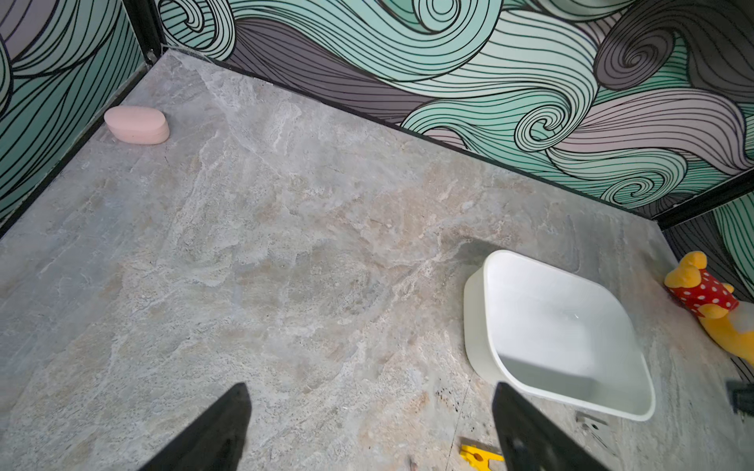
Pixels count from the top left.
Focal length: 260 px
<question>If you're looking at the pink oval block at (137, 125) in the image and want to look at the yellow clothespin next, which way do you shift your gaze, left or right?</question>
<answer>Right.</answer>
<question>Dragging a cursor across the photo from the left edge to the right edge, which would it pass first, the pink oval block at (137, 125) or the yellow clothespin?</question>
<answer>The pink oval block.</answer>
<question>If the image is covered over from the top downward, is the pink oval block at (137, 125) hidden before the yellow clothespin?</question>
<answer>Yes.</answer>
